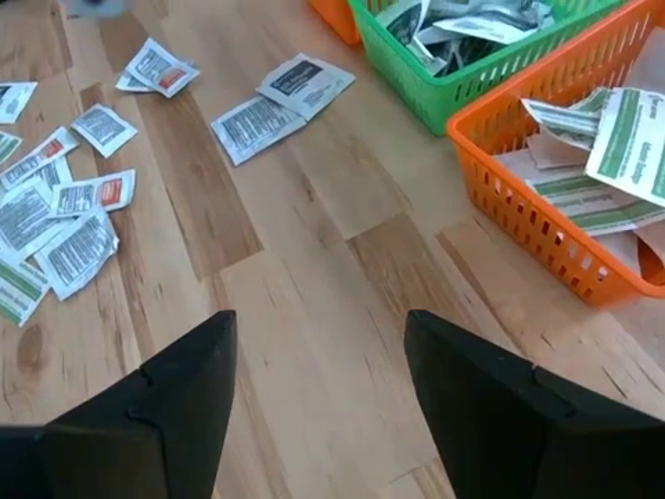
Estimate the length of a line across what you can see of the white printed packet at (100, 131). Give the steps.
Physical span ≈ 3.1 cm
Edges: (90, 142), (118, 115)
Apparent span = √((118 - 90)² + (142 - 115)²) = 39 px
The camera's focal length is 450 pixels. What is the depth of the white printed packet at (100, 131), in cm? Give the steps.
Depth = focal length × physical span / apparent span = 450 × 3.1 / 39 = 35.8 cm
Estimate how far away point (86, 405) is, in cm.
6.3
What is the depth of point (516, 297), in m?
0.22
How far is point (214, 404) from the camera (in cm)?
8.2
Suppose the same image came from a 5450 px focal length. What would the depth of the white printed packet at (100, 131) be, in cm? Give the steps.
Depth = focal length × physical span / apparent span = 5450 × 3.1 / 39 = 433.2 cm
